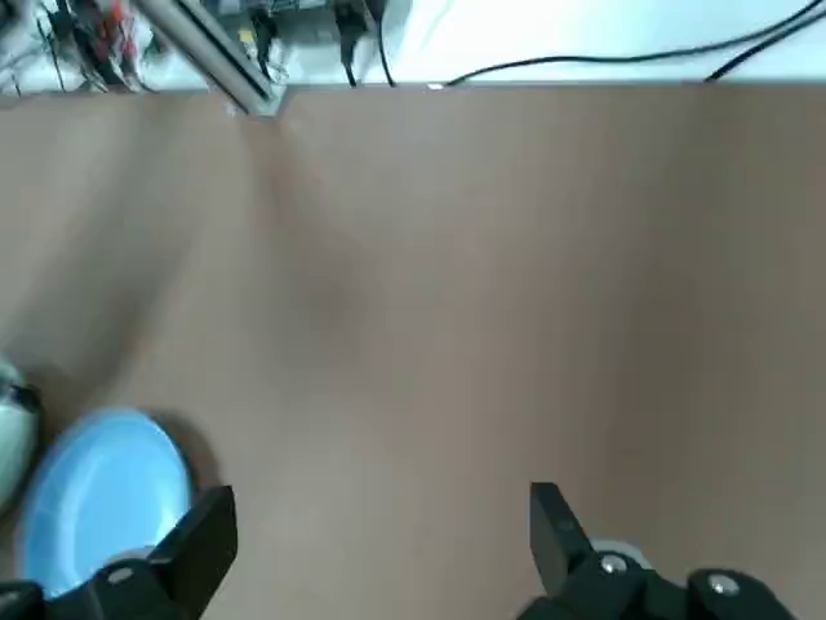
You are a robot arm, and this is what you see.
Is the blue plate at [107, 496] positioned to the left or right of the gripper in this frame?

left

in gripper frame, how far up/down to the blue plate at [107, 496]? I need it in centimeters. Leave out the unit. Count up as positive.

-15.4

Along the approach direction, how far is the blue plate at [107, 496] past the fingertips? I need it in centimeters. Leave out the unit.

29.4

